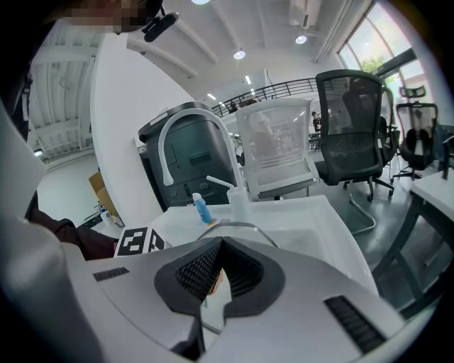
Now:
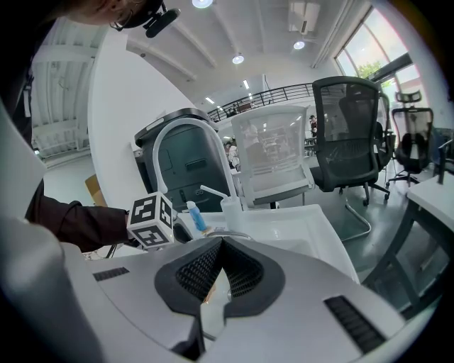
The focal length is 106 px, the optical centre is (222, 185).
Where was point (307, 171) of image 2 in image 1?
[312, 165]
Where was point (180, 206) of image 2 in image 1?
[185, 200]
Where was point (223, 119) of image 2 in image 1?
[226, 115]
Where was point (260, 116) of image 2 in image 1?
[264, 109]
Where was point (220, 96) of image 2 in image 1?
[222, 91]
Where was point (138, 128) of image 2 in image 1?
[141, 124]
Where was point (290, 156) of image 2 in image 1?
[294, 150]
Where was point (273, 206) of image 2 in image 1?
[278, 199]
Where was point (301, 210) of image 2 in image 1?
[308, 200]
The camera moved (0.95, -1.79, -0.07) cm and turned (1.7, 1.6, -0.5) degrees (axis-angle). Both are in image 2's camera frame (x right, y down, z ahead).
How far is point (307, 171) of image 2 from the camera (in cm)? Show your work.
Same point in image 1: (312, 165)
Lens distortion: too large to triangulate
Depth ≈ 60.7 cm
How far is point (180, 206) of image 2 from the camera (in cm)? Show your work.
Same point in image 1: (185, 200)
Lens distortion: small
With the camera's turn undone = (185, 200) rotated by (-1.7, -1.6, 0.5) degrees = (181, 203)
Shift in y = 203 − 206 = -3 px, too small to triangulate
Depth ≈ 67.2 cm
